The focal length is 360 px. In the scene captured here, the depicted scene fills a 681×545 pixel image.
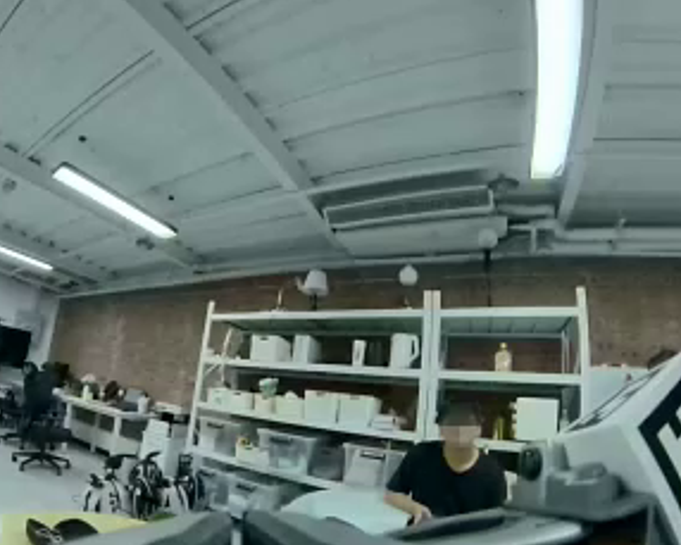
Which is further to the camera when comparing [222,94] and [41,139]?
[41,139]

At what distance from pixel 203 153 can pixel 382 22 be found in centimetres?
157.3

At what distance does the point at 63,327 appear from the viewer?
465.0cm

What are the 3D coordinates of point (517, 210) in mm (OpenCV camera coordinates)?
(1358, -488, 2806)

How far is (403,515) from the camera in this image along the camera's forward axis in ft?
4.737

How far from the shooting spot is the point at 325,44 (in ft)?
5.967

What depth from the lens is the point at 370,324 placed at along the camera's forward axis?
111.01 inches

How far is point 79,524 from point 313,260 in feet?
10.688

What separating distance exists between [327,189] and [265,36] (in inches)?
47.02

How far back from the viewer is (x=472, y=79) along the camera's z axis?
2001mm

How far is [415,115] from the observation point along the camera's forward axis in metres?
2.285

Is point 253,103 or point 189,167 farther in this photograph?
point 189,167

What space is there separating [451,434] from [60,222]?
4501 millimetres

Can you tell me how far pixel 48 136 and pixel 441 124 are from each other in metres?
2.867

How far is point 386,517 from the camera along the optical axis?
1.391m

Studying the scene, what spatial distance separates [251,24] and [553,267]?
2.807 meters

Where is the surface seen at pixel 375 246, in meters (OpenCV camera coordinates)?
(0.303, -0.230, 3.261)

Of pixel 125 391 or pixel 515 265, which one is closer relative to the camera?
pixel 515 265

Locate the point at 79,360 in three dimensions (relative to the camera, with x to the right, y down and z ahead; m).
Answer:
(-3.846, 1.239, 4.293)

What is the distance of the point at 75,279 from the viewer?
4.497 meters

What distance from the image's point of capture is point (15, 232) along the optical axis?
11.692 ft
